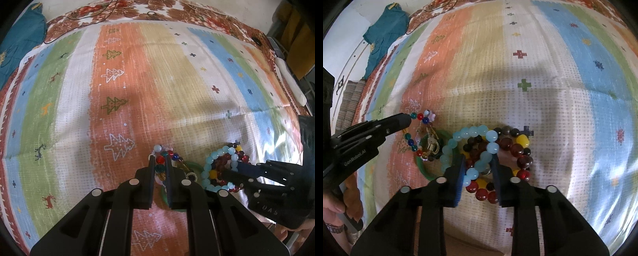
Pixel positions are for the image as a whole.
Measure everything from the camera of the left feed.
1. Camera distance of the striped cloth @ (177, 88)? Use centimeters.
That's 20.3 centimeters.
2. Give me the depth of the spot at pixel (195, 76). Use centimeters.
22.2 centimeters or so.
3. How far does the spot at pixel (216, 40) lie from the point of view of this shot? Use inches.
I'd estimate 13.4 inches.
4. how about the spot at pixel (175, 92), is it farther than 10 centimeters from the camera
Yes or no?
yes
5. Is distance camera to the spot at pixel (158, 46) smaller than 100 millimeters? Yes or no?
no
